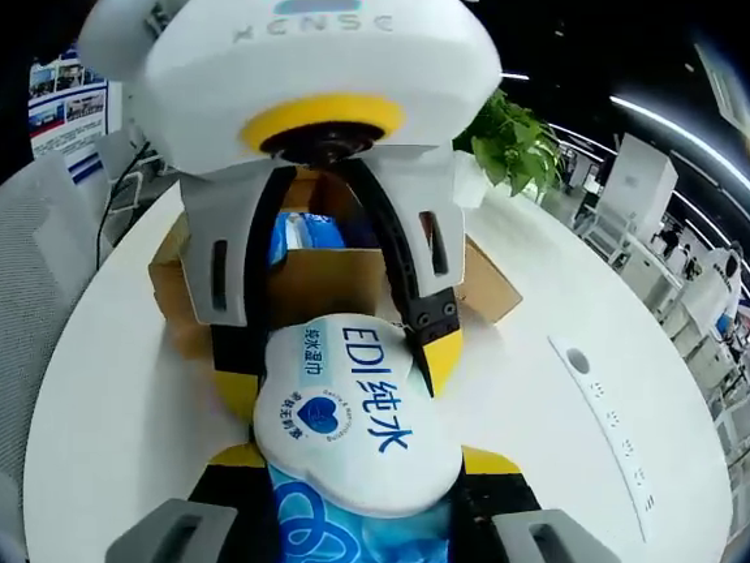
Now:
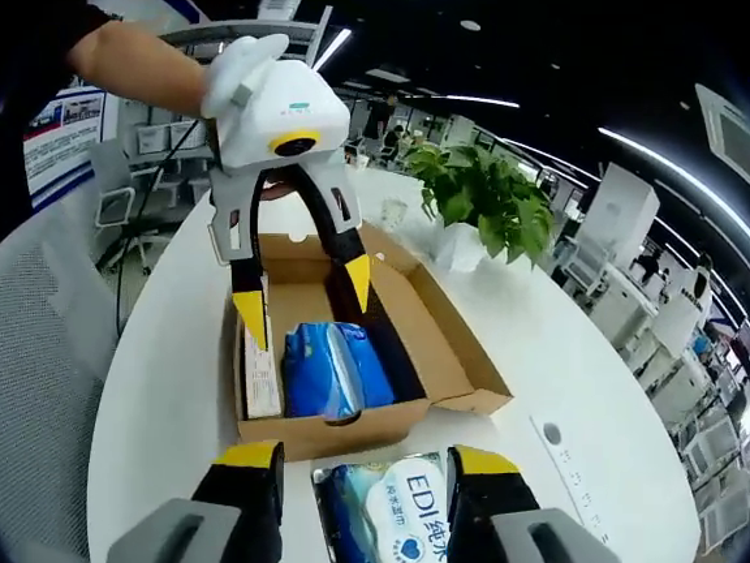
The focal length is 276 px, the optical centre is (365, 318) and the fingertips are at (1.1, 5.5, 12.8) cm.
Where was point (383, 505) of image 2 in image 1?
[291, 348]
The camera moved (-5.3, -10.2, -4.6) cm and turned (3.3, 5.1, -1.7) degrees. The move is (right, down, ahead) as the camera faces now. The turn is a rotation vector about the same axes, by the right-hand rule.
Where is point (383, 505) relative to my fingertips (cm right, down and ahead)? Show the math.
Same point in image 1: (291, 348)
Lens distortion: too large to triangulate
Depth: about 16.5 cm
Right of the camera: about 1.3 cm
Down from the camera: about 13.4 cm
Offset = (right, down, depth) - fingertips = (1.3, 13.4, 16.5) - (1.1, 5.5, 12.8) = (0.2, 7.9, 3.7) cm
Between the fingers? no
